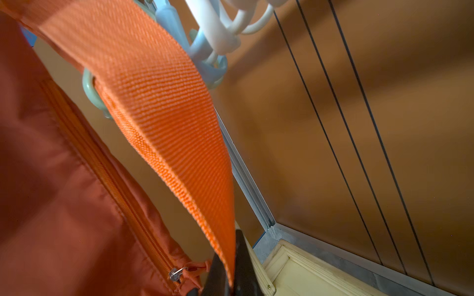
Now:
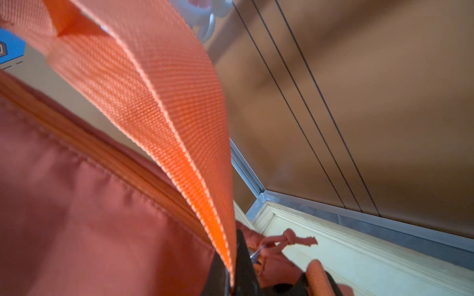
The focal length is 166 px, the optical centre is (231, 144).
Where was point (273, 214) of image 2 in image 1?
[288, 258]
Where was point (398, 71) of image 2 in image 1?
out of view
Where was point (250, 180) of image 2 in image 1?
[260, 209]
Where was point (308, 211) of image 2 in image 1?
[332, 260]
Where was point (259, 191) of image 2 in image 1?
[269, 223]
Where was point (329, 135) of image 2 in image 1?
[377, 176]
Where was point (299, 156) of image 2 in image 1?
[329, 193]
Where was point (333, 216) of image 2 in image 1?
[368, 274]
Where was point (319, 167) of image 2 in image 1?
[353, 210]
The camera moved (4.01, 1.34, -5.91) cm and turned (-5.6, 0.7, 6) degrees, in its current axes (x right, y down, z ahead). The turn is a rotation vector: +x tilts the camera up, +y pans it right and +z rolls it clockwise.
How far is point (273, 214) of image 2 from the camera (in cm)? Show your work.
In image 1: (288, 258)
Lens distortion: small, but non-square pixels can throw off triangulation
Depth by eye: about 53.6 cm
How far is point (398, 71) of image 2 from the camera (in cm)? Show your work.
In image 1: out of view, so can't triangulate
Depth by eye: about 21.3 cm
